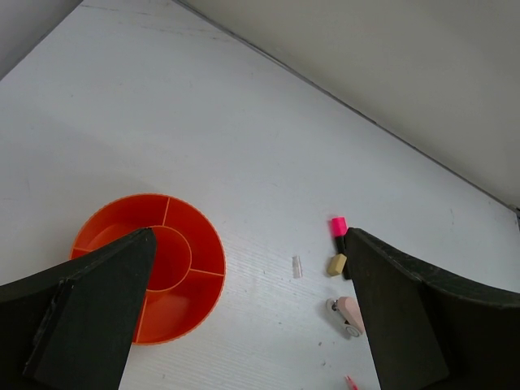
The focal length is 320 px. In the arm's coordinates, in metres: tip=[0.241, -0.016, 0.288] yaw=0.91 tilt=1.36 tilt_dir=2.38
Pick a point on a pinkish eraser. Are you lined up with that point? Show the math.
Pinkish eraser: pixel (338, 223)
Spot straight below the gripper: (159, 305)
Gap right in the picture ~ 0.276 m
Gap up in the picture ~ 0.147 m
Picture right, in the arm's axes = (cos(yaw), sin(yaw)) = (cos(0.91), sin(0.91)) = (0.614, 0.790)
Picture up, in the arm's axes = (-sin(yaw), cos(yaw)) = (-0.790, 0.614)
Move = gap right * picture right + gap up * picture up = 0.276 * (0.614, 0.790) + 0.147 * (-0.790, 0.614) = (0.053, 0.308) m
Target = tip + move = (0.241, -0.016) + (0.053, 0.308) = (0.294, 0.292) m
Length of the move = sqrt(0.053**2 + 0.308**2) = 0.313 m
Lined up (within 0.02 m)? 0.313 >= 0.02, so no
